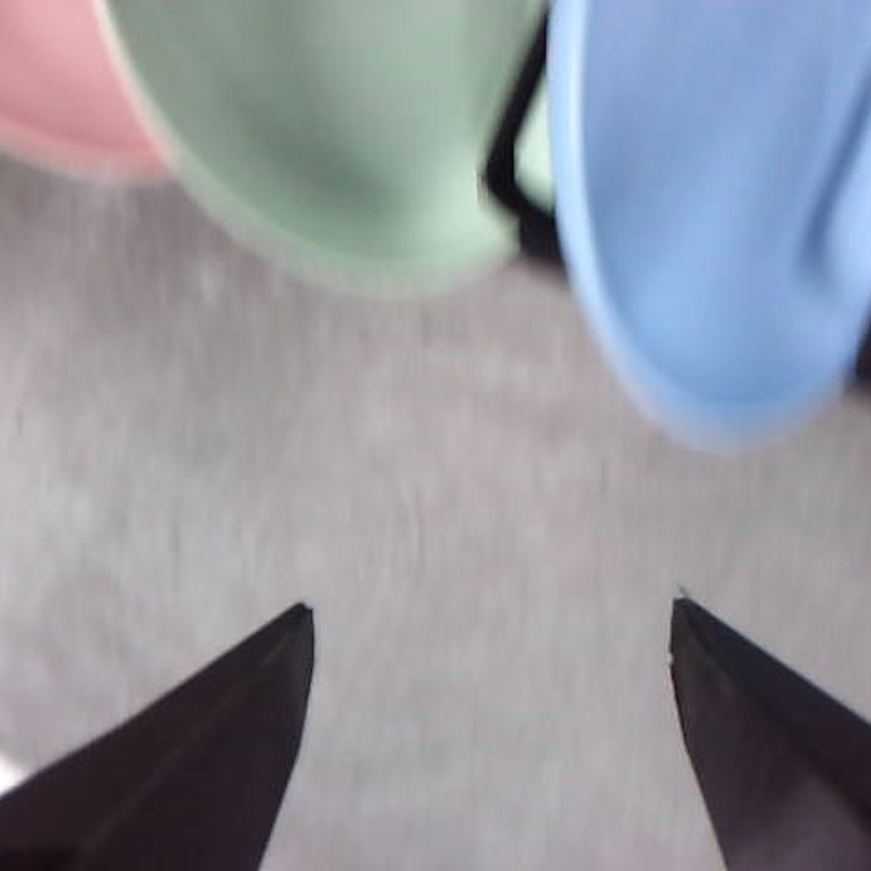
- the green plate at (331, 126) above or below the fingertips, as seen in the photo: above
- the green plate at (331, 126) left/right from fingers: left 2.2 in
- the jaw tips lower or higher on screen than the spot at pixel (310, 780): higher
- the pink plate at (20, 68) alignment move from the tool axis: left 7.2 in and up 3.5 in
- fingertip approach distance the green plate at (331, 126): 8.3 in
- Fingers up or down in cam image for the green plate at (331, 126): up
